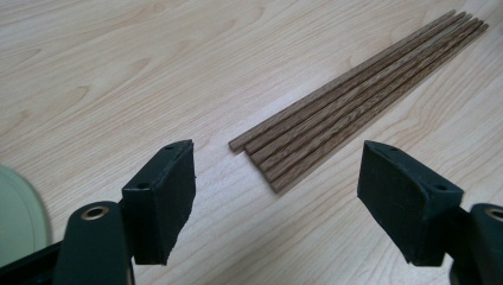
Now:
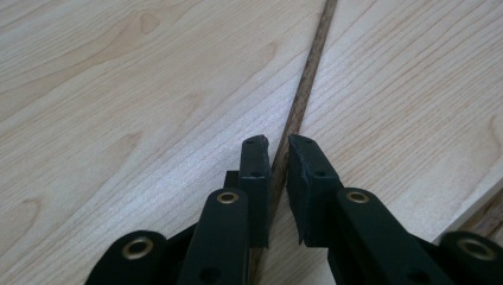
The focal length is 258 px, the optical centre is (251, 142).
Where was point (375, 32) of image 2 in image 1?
[292, 17]
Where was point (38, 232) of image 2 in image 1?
[86, 101]
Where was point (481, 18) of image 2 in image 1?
[351, 13]
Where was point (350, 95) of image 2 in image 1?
[274, 44]
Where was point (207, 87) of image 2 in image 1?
[191, 38]
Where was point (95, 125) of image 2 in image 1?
[123, 54]
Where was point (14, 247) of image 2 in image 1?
[72, 107]
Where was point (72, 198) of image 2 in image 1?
[107, 86]
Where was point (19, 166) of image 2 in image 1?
[75, 72]
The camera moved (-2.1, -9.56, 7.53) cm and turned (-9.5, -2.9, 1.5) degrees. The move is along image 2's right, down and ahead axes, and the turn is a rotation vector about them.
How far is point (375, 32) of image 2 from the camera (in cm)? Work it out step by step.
In image 1: (292, 17)
Lens distortion: small
With the camera's turn undone = (292, 17) rotated by (9.5, 2.9, -1.5) degrees = (306, -44)
Disparity in y = -44 - 32 = -76 px
Pixels from centre = -44 - 142 = -186 px
Depth = (focal length * move down - pixels from centre * move ahead) / disparity = (258 * (-9.56) - (-186) * 7.53) / (-76) = (-2466.48 - (-1400.58)) / (-76) = -1065.9 / (-76) = 14.0 cm
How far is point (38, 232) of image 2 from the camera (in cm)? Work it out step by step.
In image 1: (86, 101)
Lens distortion: small
With the camera's turn undone = (86, 101) rotated by (9.5, 2.9, -1.5) degrees = (96, 62)
Disparity in y = 62 - 232 = -170 px
Pixels from centre = 62 - 142 = -80 px
Depth = (focal length * move down - pixels from centre * move ahead) / disparity = (258 * (-9.56) - (-80) * 7.53) / (-170) = (-2466.48 - (-602.4)) / (-170) = -1864.08 / (-170) = 11.0 cm
